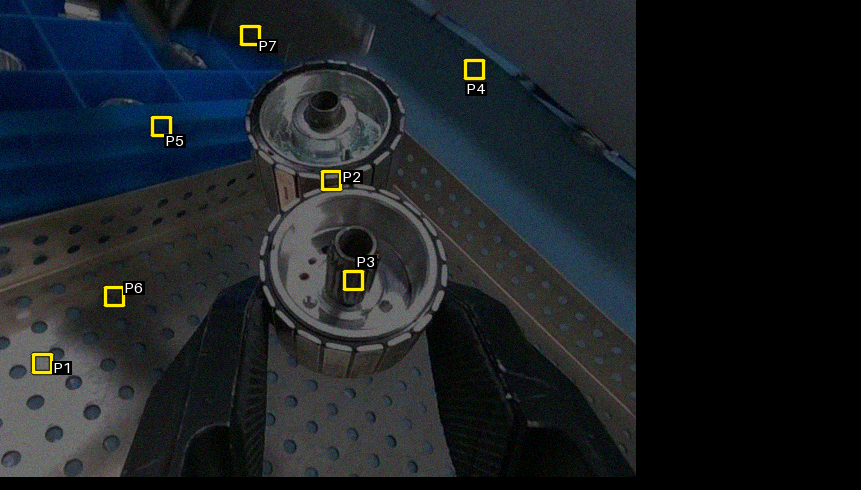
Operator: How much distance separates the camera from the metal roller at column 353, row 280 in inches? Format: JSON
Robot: {"result_in": 3.4}
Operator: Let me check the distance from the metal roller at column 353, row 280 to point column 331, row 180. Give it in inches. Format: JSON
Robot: {"result_in": 1.2}
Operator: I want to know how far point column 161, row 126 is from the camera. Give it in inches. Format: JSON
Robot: {"result_in": 8.5}
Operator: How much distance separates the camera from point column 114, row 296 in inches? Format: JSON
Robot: {"result_in": 8.1}
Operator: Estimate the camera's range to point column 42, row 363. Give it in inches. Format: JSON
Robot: {"result_in": 6.9}
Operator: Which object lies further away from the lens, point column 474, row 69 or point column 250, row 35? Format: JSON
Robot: {"result": "point column 474, row 69"}
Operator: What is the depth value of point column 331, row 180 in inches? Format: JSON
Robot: {"result_in": 4.2}
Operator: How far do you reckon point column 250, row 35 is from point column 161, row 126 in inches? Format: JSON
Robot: {"result_in": 3.5}
